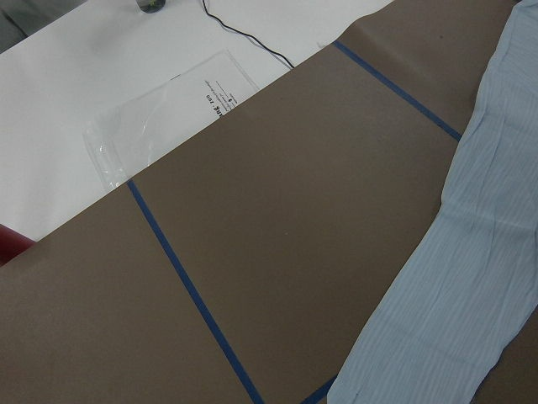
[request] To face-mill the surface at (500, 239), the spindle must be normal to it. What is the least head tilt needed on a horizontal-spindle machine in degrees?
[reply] roughly 89 degrees
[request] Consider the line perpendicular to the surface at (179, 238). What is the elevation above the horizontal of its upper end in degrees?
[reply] roughly 90 degrees
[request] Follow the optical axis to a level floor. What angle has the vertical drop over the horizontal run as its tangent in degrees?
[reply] roughly 61 degrees
